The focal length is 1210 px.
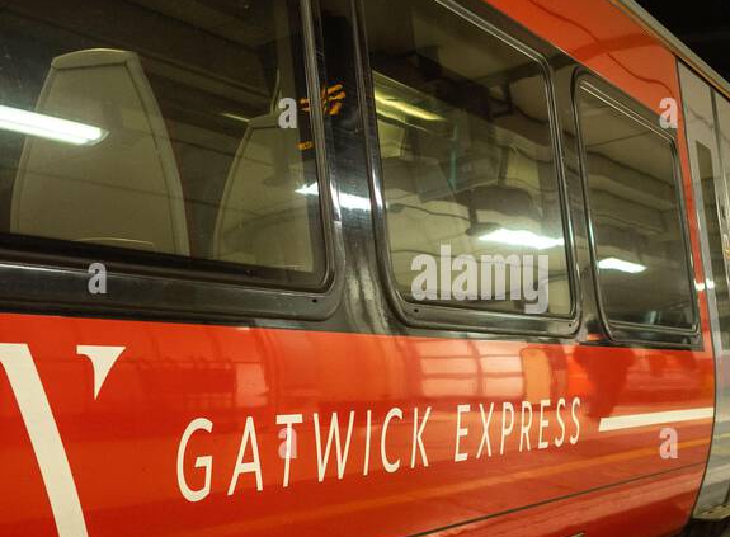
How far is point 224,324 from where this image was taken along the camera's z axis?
241 centimetres

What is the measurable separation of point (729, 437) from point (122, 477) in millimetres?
4127

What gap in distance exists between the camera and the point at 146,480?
215cm

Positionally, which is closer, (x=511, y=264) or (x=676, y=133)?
(x=511, y=264)

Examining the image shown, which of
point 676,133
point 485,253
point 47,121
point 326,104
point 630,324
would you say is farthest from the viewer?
point 676,133

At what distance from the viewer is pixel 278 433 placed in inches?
98.1

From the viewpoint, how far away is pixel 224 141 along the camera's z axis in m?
2.72

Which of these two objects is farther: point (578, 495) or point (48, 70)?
point (578, 495)

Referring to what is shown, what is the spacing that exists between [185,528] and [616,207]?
278cm

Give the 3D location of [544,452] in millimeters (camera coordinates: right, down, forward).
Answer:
(544, 560, 3624)

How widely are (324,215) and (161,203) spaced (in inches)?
18.4

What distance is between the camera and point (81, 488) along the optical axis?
6.66ft

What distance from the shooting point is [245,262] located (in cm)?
259

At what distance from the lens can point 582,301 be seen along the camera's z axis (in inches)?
159

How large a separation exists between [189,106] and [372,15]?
69 centimetres

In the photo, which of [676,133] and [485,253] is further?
[676,133]

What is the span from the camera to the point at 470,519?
3235 mm

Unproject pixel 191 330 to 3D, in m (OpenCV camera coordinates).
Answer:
(-0.33, 0.12, 2.33)

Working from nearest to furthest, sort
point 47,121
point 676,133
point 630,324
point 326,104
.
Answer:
point 47,121
point 326,104
point 630,324
point 676,133

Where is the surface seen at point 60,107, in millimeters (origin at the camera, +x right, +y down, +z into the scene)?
(-563, -298, 2344)

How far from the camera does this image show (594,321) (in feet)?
13.4

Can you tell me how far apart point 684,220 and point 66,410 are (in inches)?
153

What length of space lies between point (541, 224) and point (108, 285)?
80.7 inches
